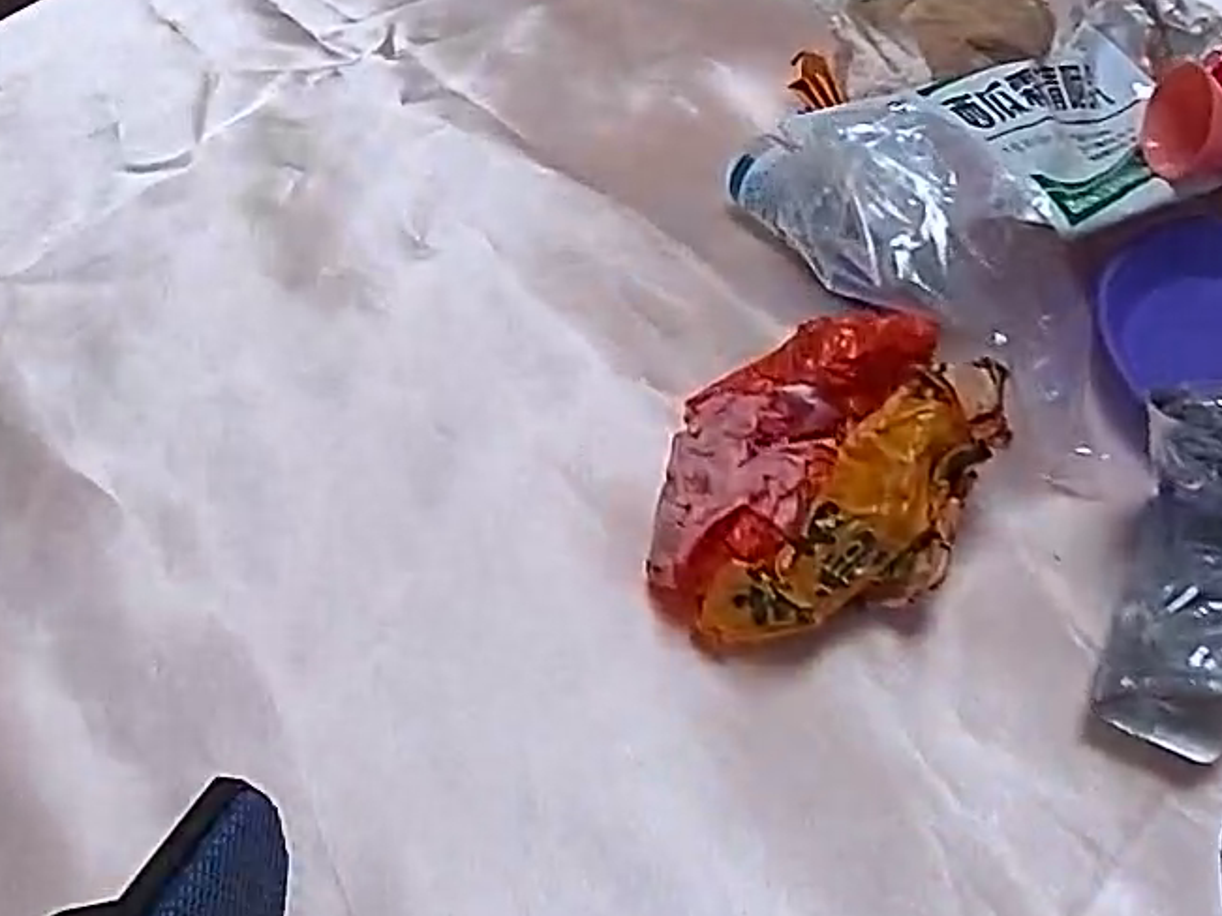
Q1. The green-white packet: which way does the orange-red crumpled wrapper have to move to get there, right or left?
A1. right

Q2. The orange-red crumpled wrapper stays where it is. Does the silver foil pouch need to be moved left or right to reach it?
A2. left

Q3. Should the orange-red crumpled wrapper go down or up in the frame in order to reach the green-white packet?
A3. up

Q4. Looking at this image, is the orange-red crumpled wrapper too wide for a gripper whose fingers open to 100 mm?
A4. no

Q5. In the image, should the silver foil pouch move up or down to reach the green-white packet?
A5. up

